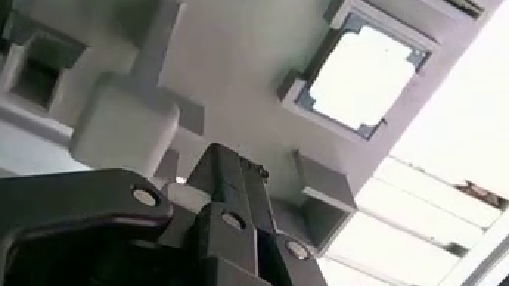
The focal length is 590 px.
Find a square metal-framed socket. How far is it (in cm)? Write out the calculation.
Location: (363, 71)
Edges: (325, 125), (390, 15)
Apparent span = √((390 - 325)² + (125 - 15)²) = 128 px
True span ≈ 6.4 cm
Depth = focal length · true span / apparent span = 590 · 6.4 / 128 = 29.5 cm
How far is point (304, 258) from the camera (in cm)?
13.1
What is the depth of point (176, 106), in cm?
19.0
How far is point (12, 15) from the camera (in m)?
0.30
